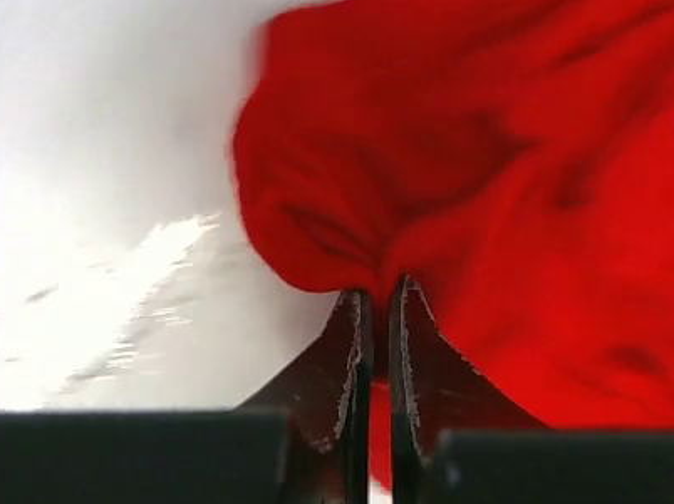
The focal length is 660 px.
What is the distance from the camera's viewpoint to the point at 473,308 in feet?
0.656

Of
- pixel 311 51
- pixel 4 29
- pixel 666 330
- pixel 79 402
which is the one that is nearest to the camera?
pixel 4 29

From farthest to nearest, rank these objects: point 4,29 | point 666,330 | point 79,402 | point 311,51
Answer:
point 666,330 > point 79,402 > point 311,51 > point 4,29

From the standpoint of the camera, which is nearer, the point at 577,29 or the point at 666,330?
the point at 577,29

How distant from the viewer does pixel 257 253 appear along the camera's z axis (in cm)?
18.4

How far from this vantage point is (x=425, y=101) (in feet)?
0.561

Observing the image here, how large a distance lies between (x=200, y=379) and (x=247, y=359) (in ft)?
0.047

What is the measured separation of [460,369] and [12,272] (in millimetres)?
119

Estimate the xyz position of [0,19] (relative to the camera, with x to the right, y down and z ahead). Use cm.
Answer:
(-7.0, -4.9, 14.0)

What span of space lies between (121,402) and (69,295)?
3.7 cm

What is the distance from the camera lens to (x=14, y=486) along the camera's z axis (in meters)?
0.034

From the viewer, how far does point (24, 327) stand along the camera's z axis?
0.561ft

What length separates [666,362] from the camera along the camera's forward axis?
229mm

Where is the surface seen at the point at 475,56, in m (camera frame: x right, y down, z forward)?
(0.037, -0.052, 0.170)

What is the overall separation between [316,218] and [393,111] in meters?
0.035

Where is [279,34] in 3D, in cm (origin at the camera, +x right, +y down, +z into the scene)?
(-1.4, -5.3, 15.9)

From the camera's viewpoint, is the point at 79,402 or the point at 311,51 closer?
the point at 311,51

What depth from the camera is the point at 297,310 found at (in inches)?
7.74

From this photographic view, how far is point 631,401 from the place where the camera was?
233 mm

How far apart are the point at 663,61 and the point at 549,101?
3.9 cm

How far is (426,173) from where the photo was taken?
17.8cm

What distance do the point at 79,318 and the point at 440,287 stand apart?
0.098 metres
